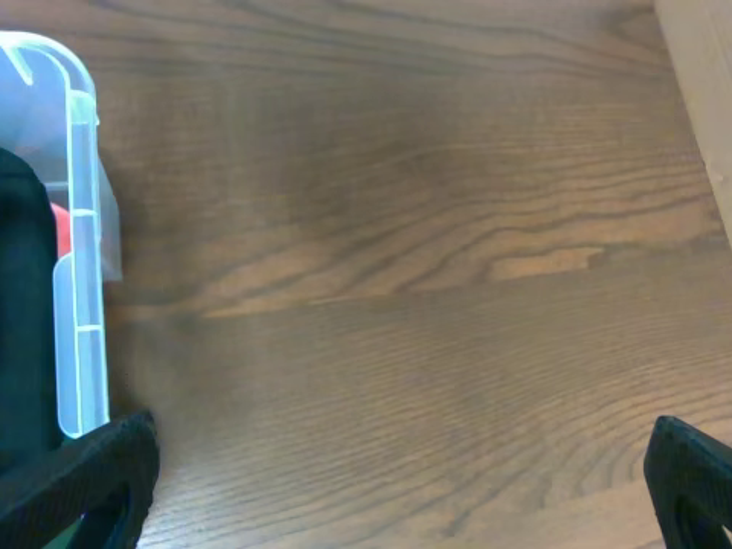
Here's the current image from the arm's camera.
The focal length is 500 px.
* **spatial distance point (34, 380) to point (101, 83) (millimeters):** 240
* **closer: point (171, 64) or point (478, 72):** point (171, 64)
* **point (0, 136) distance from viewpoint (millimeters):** 283
